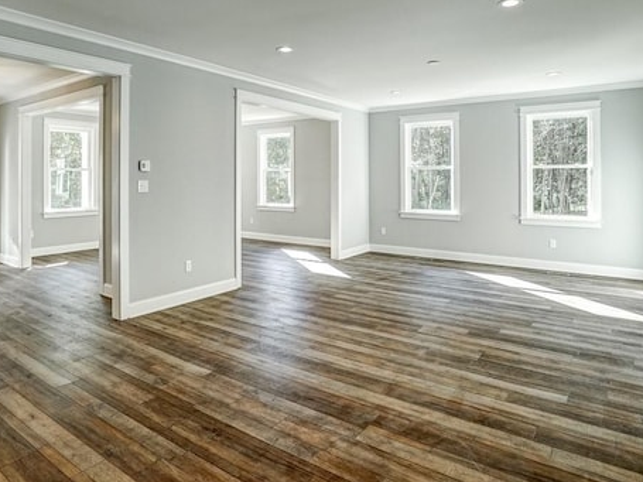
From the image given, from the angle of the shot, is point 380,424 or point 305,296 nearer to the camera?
point 380,424

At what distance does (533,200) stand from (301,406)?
562 centimetres

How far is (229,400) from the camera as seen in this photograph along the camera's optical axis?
276 centimetres

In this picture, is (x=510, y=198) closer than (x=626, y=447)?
No

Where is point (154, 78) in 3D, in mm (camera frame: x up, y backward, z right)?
(1649, -4392, -1693)

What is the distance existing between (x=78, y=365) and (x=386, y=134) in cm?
636

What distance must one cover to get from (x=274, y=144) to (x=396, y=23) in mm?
6432

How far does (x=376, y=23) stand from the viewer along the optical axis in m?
3.63

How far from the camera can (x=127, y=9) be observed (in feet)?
10.6

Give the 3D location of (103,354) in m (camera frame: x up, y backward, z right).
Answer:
(-0.88, -3.46, -1.70)

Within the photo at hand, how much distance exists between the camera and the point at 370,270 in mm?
6776

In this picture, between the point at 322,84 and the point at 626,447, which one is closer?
the point at 626,447

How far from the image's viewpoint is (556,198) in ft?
22.3

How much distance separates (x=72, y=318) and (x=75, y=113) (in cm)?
529

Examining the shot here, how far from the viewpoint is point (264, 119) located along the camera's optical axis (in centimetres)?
962

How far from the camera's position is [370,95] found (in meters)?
6.90

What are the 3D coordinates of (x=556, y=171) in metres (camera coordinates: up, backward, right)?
(1.03, -6.74, 3.42)

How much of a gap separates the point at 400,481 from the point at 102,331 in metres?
3.02

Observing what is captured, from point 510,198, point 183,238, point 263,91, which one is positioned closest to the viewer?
point 183,238

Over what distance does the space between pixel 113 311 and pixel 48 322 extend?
0.58 meters

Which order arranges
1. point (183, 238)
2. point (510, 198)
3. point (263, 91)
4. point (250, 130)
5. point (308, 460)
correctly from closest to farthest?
point (308, 460), point (183, 238), point (263, 91), point (510, 198), point (250, 130)

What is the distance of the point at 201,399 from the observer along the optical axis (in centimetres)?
277

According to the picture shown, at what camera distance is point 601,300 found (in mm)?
5201
